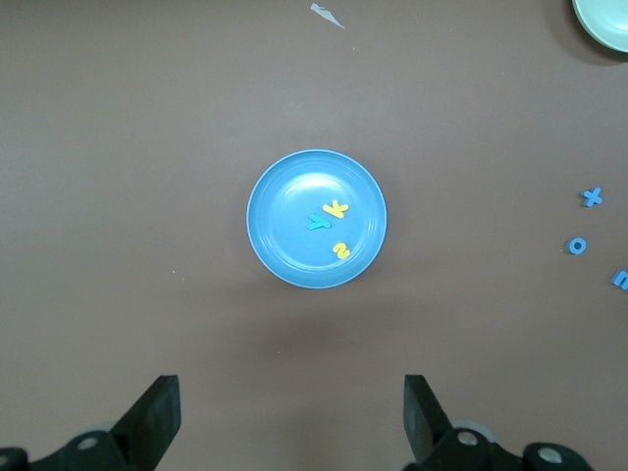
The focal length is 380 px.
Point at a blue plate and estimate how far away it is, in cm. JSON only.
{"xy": [317, 206], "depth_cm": 55.2}
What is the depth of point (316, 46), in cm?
53.1
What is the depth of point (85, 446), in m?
0.101
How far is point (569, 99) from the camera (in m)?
0.539
